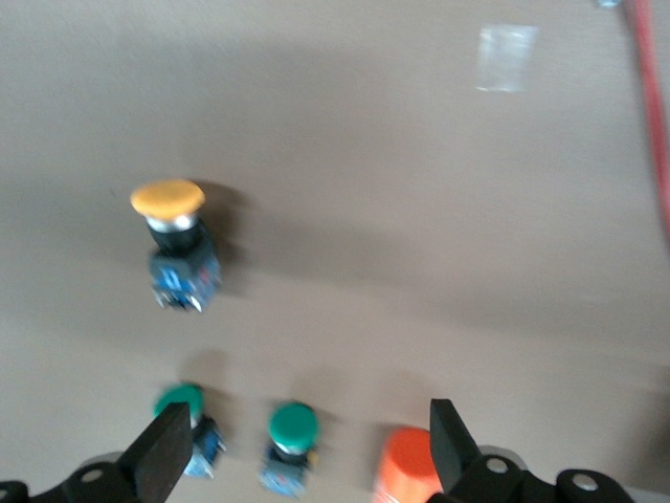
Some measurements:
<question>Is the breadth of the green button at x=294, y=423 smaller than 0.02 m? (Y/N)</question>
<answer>N</answer>
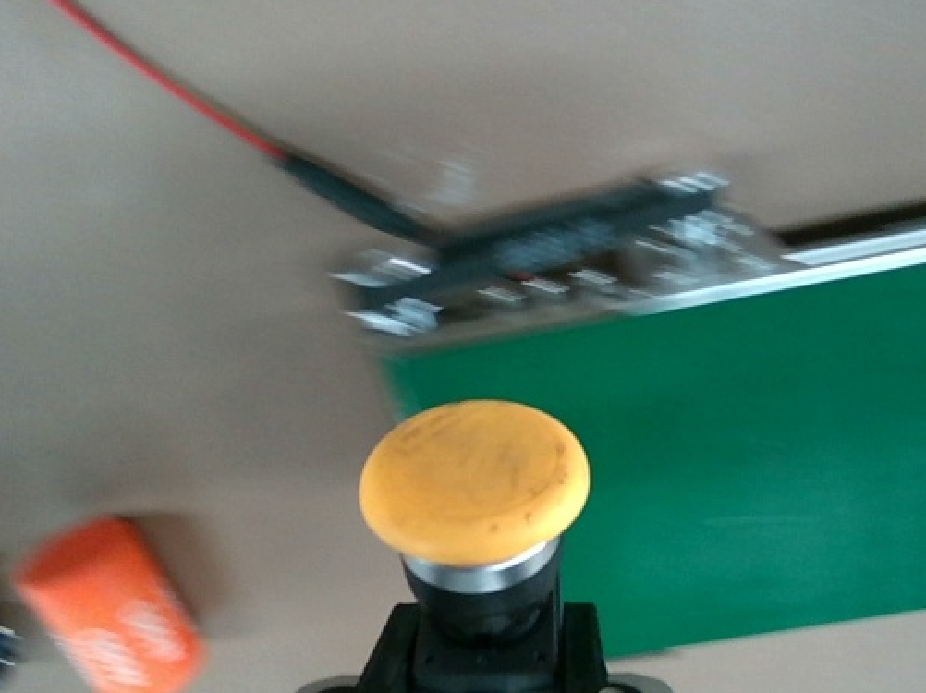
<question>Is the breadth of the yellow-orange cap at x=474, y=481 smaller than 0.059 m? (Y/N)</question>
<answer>Y</answer>
